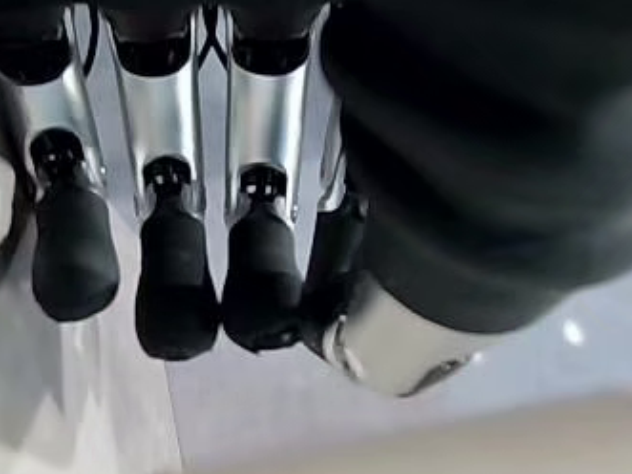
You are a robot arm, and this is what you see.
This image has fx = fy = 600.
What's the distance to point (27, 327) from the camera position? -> I'd say 11.2 cm.
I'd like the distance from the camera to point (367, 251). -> It's about 9.0 cm away.
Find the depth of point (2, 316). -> Roughly 10.3 cm from the viewpoint.
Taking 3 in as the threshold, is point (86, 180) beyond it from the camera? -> yes
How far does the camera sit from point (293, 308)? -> Its depth is about 12.6 cm.
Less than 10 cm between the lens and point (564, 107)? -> yes
